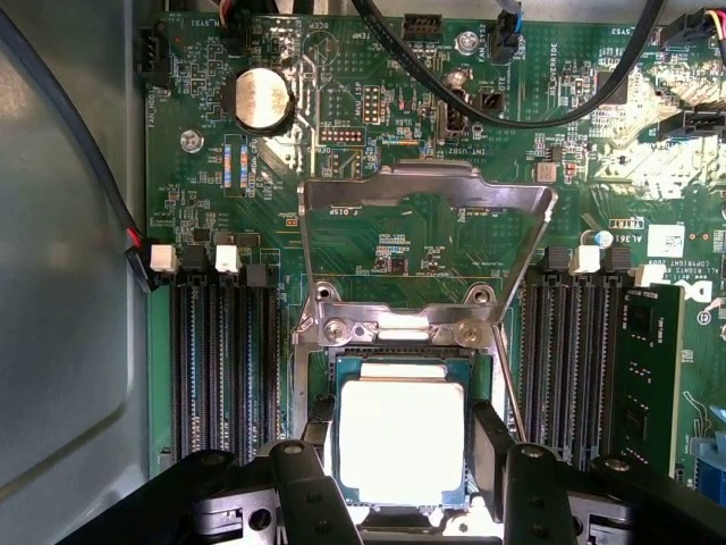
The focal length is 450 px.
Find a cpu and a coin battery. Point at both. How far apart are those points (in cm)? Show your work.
Cpu: at (399, 442), depth ≈ 15.3 cm
Coin battery: at (263, 100), depth ≈ 15.0 cm
Gap across the image ≈ 12.5 cm
Depth gap = 15.3 - 15.0 = 0.3 cm
Distance = sqrt(gap across the image^2 + depth gap^2) = sqrt(12.5^2 + 0.3^2) = 12.5 cm
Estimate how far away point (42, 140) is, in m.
0.108
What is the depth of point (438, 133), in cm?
15.5
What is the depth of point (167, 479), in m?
0.089
